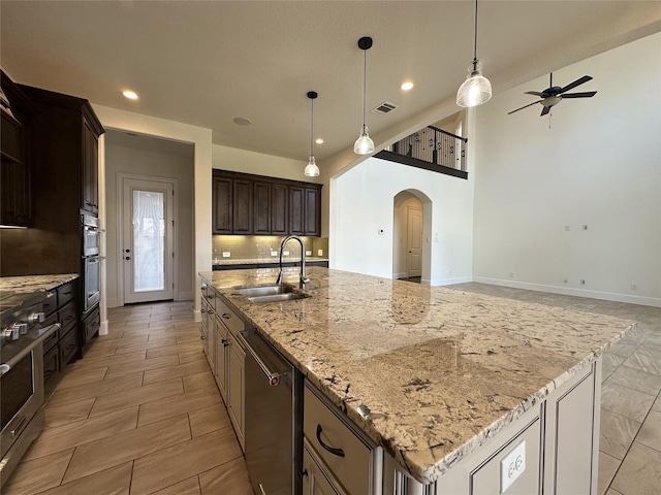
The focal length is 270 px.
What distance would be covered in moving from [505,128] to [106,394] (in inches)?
369

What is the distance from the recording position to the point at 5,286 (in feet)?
6.54

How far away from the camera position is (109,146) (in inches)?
184

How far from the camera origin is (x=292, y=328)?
3.42 ft

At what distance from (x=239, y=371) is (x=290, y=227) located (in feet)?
12.8

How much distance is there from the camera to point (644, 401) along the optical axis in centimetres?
209

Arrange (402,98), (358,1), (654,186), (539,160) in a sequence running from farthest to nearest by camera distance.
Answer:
(539,160) > (654,186) > (402,98) > (358,1)

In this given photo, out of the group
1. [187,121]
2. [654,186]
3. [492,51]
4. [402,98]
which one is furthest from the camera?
[654,186]

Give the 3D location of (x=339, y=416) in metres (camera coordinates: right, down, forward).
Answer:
(0.02, 0.41, 0.65)

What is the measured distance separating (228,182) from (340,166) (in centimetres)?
200

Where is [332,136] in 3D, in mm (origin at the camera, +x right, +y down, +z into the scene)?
(25, -1770, 4258)

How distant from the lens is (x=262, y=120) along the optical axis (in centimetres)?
369

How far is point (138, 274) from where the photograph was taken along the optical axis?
5035mm

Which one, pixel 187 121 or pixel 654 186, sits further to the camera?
pixel 654 186

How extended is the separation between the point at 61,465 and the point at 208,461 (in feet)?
2.60

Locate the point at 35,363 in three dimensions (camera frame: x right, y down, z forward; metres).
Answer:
(-1.75, 0.69, 1.59)

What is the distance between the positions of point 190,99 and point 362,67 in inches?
79.9

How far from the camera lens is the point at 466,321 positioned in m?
1.16

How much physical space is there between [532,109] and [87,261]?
9220 millimetres

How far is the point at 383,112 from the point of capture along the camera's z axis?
3.41 metres

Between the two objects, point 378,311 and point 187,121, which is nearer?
point 378,311

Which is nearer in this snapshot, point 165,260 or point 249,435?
point 249,435

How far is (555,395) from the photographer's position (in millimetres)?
836
